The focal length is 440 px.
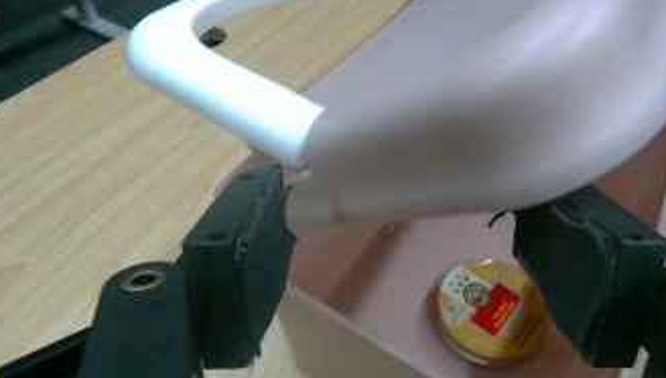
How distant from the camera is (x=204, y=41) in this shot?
1.734ft

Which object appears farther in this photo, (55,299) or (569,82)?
(55,299)

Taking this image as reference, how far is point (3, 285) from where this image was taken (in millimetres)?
327

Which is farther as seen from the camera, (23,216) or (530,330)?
(23,216)

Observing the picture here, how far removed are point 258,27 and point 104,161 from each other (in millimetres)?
245

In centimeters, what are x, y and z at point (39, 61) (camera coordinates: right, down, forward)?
(-101.5, -43.9, 163.1)

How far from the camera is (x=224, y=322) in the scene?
0.262 ft

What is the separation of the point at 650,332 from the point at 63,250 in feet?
1.234

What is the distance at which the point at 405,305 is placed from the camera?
11.87 inches

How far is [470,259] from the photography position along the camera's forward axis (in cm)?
32.1

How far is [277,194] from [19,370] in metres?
0.053

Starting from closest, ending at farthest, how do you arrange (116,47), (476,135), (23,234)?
(476,135)
(23,234)
(116,47)

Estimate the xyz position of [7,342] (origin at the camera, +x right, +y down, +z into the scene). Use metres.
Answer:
(-0.211, 0.100, 0.300)

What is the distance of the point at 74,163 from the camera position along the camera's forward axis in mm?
404

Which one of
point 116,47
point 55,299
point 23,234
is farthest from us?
point 116,47

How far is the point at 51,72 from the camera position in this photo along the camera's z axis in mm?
1596

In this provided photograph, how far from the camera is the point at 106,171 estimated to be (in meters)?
0.397

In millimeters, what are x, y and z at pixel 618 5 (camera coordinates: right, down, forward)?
(55, -35, 81)

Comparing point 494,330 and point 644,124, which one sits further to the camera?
point 494,330

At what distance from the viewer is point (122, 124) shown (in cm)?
43.5

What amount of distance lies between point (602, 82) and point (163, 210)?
0.345m

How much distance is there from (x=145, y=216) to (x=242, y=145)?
0.104 m

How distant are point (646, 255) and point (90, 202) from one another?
395 mm
